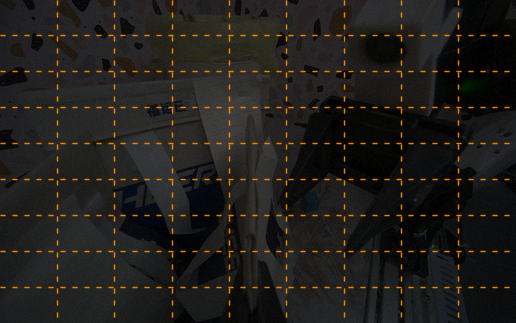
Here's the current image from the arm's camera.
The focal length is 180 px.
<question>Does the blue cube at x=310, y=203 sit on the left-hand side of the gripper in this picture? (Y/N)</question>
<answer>N</answer>
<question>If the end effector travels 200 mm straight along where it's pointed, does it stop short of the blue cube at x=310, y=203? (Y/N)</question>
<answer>Y</answer>
